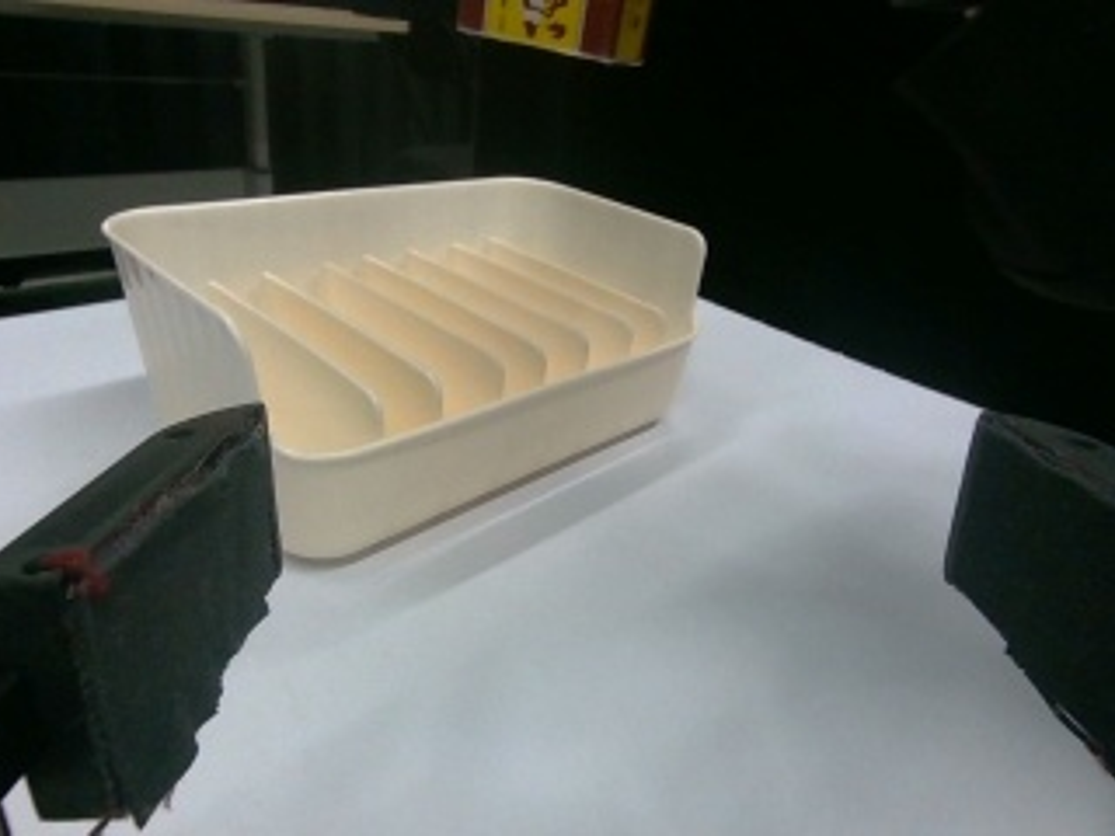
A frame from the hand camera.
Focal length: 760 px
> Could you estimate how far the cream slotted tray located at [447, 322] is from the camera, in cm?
Roughly 32.3cm.
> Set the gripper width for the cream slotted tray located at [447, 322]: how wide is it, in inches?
Roughly 8.9in.
